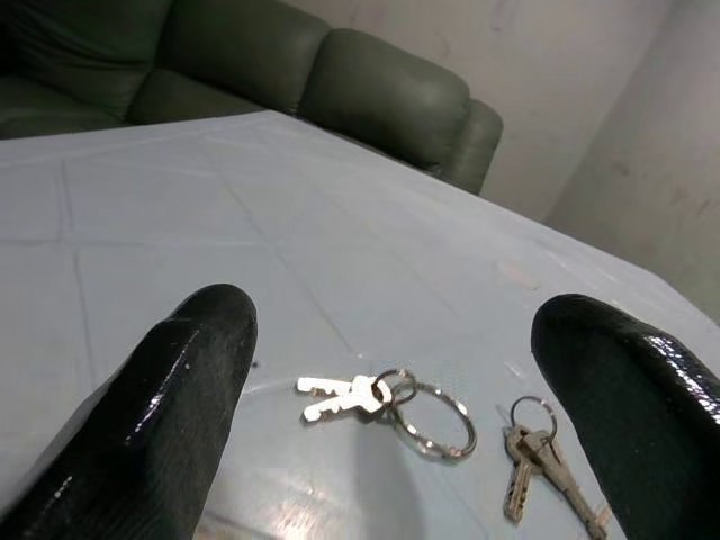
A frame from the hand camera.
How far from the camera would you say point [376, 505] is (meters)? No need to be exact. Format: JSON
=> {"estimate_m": 0.15}
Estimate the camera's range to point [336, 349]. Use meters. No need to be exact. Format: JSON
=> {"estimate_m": 0.22}
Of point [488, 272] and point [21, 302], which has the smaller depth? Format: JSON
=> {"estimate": "point [21, 302]"}
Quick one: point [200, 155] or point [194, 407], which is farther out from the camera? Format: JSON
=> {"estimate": "point [200, 155]"}
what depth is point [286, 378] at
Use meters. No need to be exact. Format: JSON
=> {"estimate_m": 0.19}
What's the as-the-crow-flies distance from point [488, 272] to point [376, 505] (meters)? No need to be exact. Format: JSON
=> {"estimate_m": 0.32}
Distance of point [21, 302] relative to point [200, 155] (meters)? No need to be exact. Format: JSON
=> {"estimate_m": 0.28}
